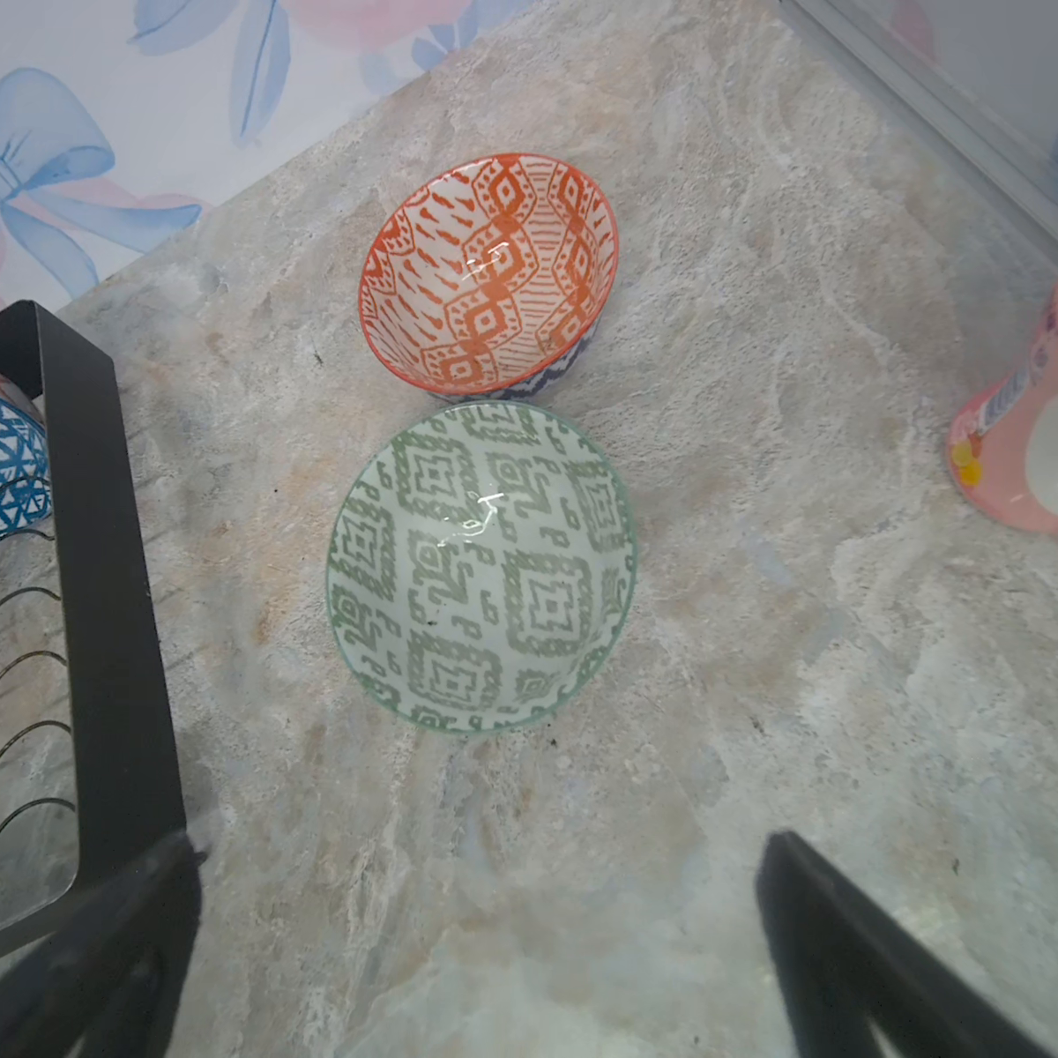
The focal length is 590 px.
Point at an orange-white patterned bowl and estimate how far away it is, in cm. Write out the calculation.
Pixel: (492, 262)
Edges: (383, 228), (597, 319)
Size in pixels = √((597 − 383)² + (319 − 228)²) = 233 px
True size ≈ 11.0 cm
Depth = focal length × true size ÷ size in pixels = 590 × 11.0 ÷ 233 = 27.9 cm
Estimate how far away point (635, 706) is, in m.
0.24
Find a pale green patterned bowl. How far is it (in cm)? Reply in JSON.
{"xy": [480, 570], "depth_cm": 27.0}
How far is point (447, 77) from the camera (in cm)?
38.7
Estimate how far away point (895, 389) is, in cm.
24.9
